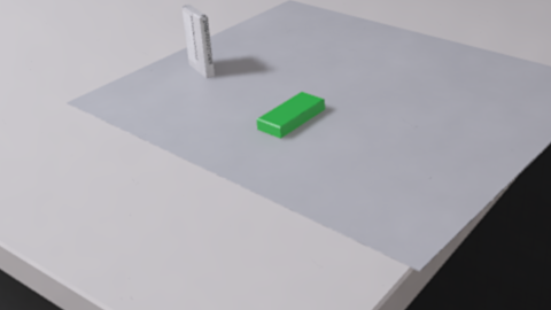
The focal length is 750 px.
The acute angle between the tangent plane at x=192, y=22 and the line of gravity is 1 deg.
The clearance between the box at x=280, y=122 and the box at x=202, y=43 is 102 mm.
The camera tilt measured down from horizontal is 32 deg.
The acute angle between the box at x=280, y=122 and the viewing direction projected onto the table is 43 deg.
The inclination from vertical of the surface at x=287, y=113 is 89 deg.
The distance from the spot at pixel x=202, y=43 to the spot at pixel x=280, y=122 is 133 mm.
